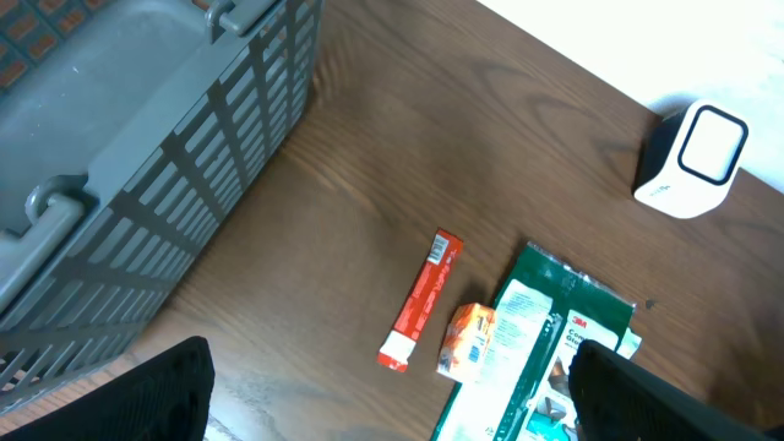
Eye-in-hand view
(1) How deep is the grey basket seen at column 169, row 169 relative to the fingertips, in the gripper's pointing direction?
Solution: About 5.5 inches
(2) does the gripper need to shift left to line up with the grey basket
Solution: Yes
